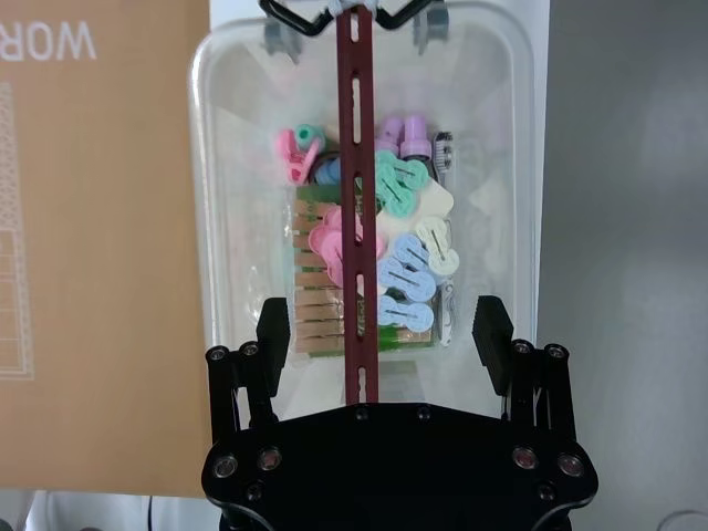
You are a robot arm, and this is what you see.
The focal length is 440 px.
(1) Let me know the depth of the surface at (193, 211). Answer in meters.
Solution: 0.454 meters
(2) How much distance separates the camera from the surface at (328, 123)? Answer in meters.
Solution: 0.413 meters
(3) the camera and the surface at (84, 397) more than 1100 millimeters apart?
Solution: no
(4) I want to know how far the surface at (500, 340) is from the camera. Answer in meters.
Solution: 0.160 meters
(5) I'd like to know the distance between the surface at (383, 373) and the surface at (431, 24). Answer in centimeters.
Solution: 28.0 centimeters
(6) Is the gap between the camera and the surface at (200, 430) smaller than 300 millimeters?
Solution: no
